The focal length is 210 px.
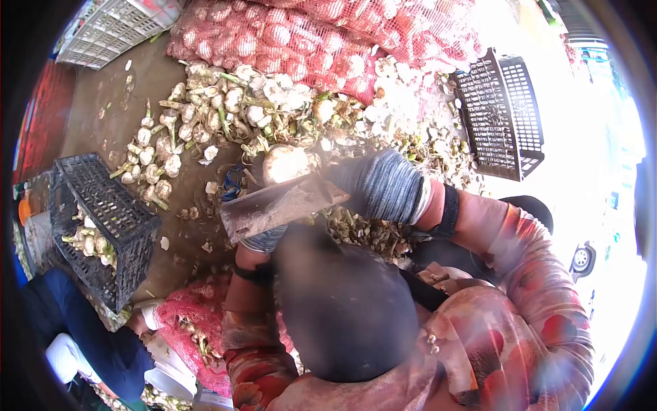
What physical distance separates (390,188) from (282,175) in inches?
5.30

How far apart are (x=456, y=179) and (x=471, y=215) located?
1.567 feet

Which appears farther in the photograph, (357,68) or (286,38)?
(357,68)

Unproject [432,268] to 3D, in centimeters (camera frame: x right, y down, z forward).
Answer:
(18.4, 10.6, 33.8)

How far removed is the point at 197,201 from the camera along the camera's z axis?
1.644 feet

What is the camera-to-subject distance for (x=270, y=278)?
11.35 inches

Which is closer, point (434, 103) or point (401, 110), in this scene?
point (401, 110)

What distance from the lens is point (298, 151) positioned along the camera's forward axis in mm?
271

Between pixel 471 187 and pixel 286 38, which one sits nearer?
pixel 286 38

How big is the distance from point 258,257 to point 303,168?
13.8 centimetres

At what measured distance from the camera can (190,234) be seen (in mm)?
514

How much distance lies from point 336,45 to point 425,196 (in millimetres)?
346

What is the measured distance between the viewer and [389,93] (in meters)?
0.460

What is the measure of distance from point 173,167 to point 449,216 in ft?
1.948

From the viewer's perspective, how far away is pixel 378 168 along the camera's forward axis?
237mm

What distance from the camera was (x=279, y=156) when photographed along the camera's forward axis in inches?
10.34

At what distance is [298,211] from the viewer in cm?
24.6

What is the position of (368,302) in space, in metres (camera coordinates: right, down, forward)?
(0.030, 0.071, 0.149)

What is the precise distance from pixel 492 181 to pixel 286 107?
881mm

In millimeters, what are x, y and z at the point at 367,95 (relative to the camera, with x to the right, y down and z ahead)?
(92, -279, 458)

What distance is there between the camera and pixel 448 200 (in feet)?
0.763

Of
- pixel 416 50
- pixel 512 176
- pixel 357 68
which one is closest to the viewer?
pixel 416 50

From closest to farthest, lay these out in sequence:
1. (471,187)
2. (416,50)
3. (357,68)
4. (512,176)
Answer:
1. (416,50)
2. (357,68)
3. (512,176)
4. (471,187)
